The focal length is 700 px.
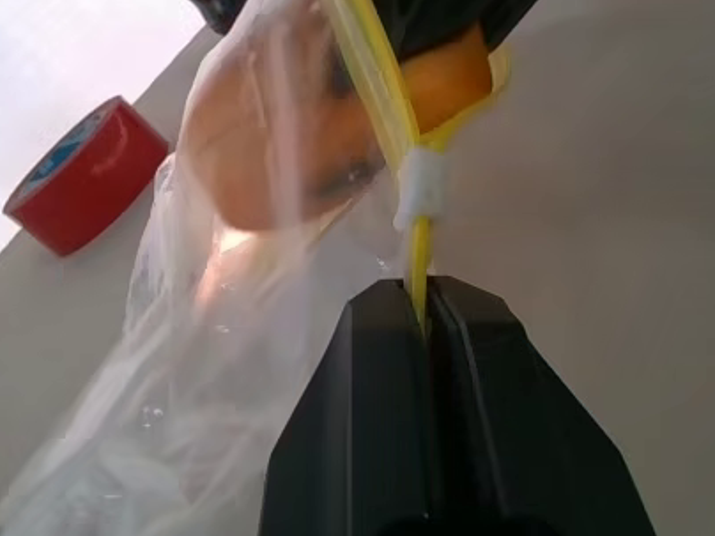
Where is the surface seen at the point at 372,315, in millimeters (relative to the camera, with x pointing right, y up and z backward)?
(2, -6, -82)

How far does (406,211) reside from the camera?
0.10m

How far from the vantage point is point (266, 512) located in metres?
0.06

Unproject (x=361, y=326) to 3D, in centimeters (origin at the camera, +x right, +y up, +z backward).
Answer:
(0.0, -0.7, -8.0)

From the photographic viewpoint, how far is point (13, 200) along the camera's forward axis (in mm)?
496

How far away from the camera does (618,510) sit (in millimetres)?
63

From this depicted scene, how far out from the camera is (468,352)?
0.245 ft

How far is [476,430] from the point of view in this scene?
0.07 metres

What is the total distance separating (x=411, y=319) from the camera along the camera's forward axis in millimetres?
83

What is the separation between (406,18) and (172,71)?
583 millimetres

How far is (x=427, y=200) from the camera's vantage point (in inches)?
3.72

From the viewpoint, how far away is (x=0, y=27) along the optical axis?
0.73 metres

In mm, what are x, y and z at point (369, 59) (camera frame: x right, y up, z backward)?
(2, 32, -107)
